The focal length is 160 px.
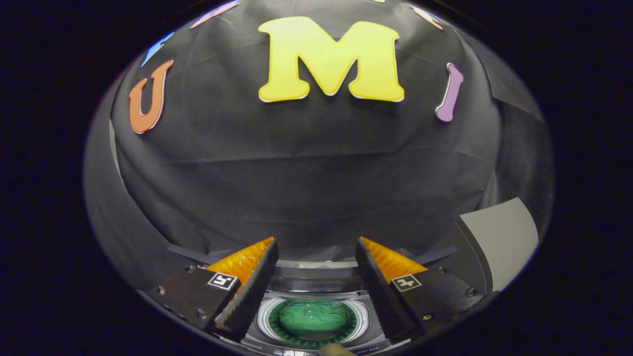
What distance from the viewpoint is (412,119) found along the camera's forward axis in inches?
15.71

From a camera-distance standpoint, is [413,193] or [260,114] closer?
[260,114]

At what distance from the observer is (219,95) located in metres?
0.29

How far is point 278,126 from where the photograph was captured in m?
0.38

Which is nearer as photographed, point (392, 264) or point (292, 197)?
point (392, 264)

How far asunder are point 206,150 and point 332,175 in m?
0.41

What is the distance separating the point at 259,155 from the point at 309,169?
0.15m

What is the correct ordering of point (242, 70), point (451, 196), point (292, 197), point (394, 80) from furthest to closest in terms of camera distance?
point (451, 196)
point (292, 197)
point (394, 80)
point (242, 70)

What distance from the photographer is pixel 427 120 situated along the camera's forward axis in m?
0.40

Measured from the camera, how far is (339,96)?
340mm

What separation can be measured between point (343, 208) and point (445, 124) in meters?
0.55

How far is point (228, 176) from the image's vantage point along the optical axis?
1.489 feet

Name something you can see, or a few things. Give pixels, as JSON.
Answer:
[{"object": "washing machine", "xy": [316, 279]}, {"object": "grey flat panel", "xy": [500, 242]}]

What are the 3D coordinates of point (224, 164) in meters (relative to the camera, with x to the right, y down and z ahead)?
(-0.299, -0.054, 0.426)

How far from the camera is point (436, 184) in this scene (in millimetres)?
581

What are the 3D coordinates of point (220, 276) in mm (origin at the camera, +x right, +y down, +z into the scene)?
(-62, 68, 64)

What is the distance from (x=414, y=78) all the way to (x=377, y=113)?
0.635 ft

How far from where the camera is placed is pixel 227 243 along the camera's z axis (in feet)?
2.36
